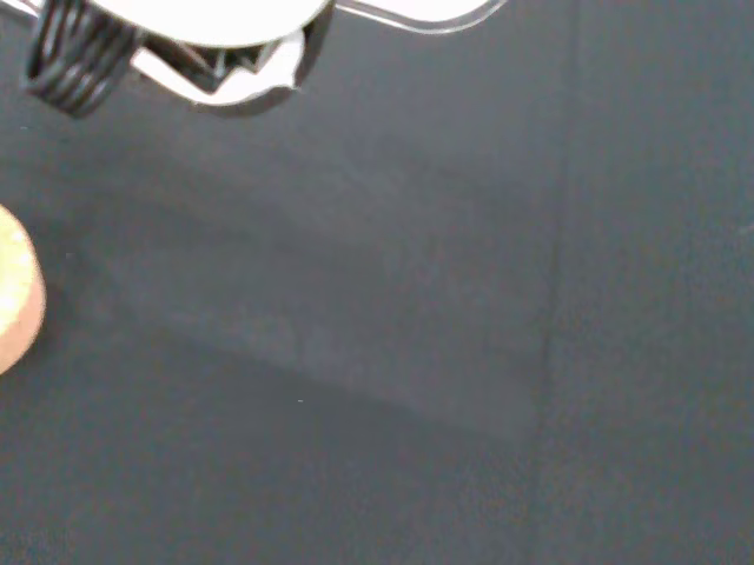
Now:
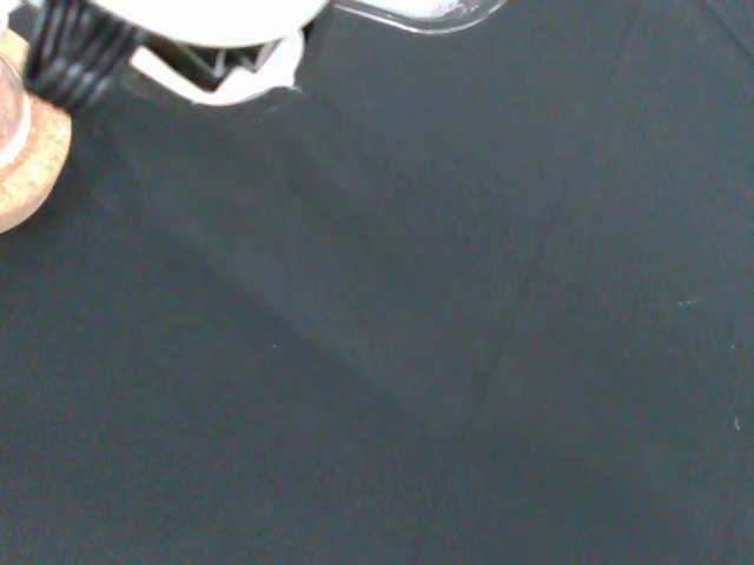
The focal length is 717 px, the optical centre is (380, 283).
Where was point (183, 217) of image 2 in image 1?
[172, 304]
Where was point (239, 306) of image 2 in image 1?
[253, 372]
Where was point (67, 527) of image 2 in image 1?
out of view
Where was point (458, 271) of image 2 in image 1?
[475, 271]
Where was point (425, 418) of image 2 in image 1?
[488, 428]
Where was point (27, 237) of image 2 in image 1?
[26, 368]
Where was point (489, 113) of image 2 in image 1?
[457, 113]
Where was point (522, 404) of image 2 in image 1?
[594, 384]
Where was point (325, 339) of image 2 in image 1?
[353, 378]
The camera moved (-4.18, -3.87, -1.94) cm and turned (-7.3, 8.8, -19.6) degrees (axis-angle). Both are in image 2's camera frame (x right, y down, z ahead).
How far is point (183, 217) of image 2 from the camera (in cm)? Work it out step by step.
In image 1: (172, 304)
Lens distortion: small
Without the rotation = (172, 304) rotated by (7.3, -8.8, 19.6) degrees = (67, 117)
Parallax in x = 67 - 183 = -116 px
Pixels from centre = 67 - 380 = -313 px
Depth = (focal length × move right - pixels from centre × move ahead) / parallax = (717 × (-4.18) - (-313) × (-1.94)) / (-116) = (-2997.06 - 607.22) / (-116) = -3604.28 / (-116) = 31.1 cm
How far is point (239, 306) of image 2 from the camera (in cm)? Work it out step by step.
In image 1: (253, 372)
Lens distortion: small
Without the rotation = (253, 372) rotated by (7.3, -8.8, 19.6) degrees = (130, 215)
Parallax in x = 130 - 239 = -109 px
Pixels from centre = 130 - 380 = -250 px
Depth = (focal length × move right - pixels from centre × move ahead) / parallax = (717 × (-4.18) - (-250) × (-1.94)) / (-109) = (-2997.06 - 485) / (-109) = -3482.06 / (-109) = 31.9 cm
